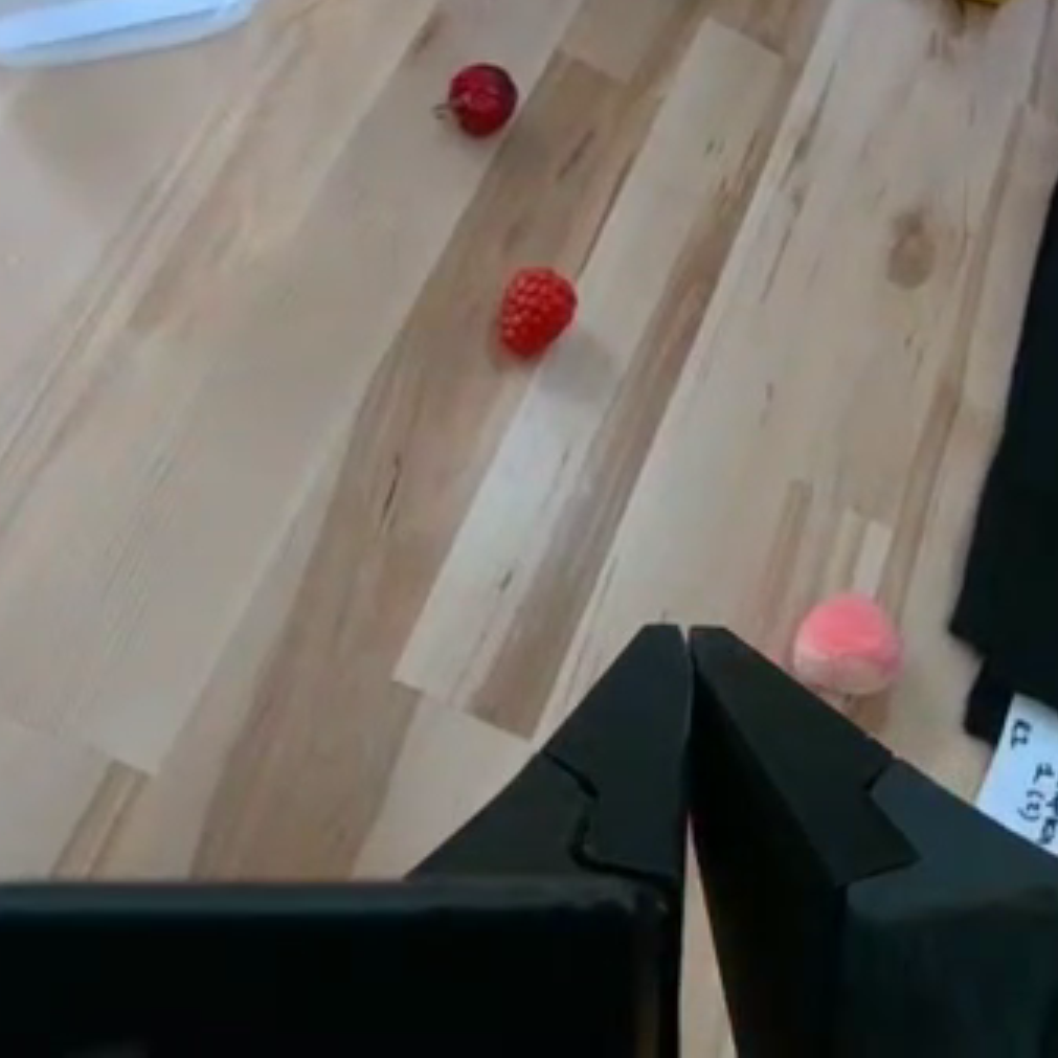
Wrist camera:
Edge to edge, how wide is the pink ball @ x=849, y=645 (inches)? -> Approx. 1.2 in
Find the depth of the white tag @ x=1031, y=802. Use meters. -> Approx. 0.326 m
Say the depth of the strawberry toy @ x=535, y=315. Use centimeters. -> Approx. 31.4 cm
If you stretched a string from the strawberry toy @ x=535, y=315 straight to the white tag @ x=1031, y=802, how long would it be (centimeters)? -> Approx. 22.2 cm
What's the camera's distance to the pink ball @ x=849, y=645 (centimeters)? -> Approx. 30.3 cm
